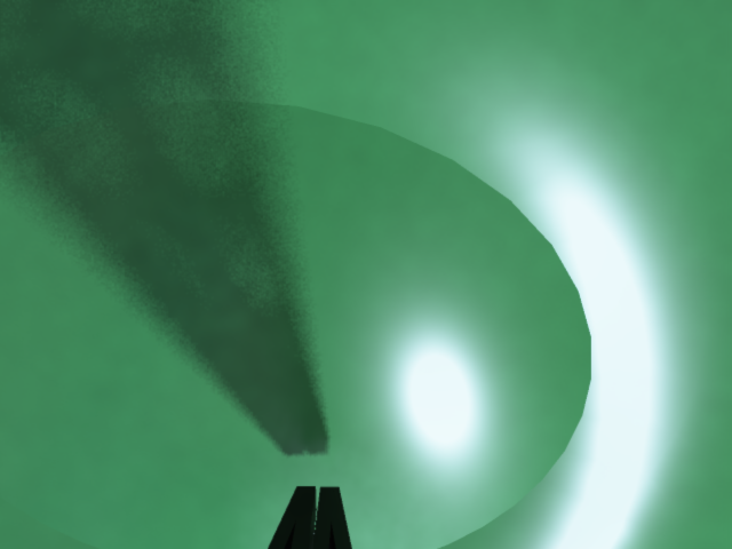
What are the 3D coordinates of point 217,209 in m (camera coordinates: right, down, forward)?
(-0.025, -0.011, 0.086)

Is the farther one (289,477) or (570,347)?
(289,477)

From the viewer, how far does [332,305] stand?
9.9 centimetres

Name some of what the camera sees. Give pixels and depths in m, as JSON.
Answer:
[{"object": "plate", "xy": [366, 271], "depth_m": 0.095}]

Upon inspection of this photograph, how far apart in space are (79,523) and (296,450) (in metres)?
0.07

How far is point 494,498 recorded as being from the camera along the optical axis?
140 mm

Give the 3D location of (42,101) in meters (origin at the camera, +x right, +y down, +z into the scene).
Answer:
(-0.047, -0.025, 0.074)

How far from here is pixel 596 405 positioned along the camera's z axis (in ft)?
0.39

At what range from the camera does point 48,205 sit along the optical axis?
0.09 metres

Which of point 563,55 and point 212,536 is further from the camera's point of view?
point 212,536

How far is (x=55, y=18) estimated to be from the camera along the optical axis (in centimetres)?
6.5

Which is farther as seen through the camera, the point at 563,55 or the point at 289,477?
the point at 289,477

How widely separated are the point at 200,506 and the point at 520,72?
0.13 metres

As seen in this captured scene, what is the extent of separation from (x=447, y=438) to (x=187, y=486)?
68mm

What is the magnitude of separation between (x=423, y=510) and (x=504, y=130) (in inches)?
4.31

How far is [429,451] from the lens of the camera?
0.13 meters

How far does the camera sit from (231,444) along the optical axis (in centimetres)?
12.3

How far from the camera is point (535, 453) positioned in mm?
129
